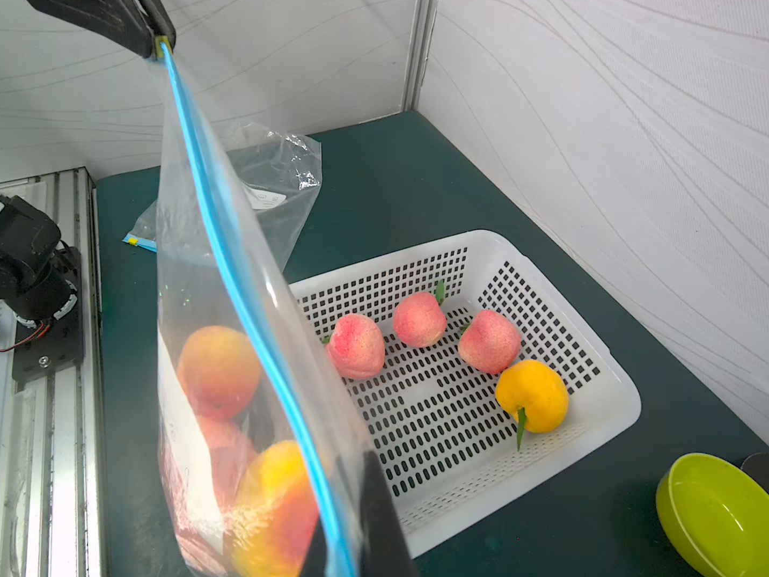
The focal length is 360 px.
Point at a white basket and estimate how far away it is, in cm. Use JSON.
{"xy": [441, 429], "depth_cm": 43.8}
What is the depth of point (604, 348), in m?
0.40
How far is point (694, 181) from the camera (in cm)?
48.4
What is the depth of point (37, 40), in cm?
54.5
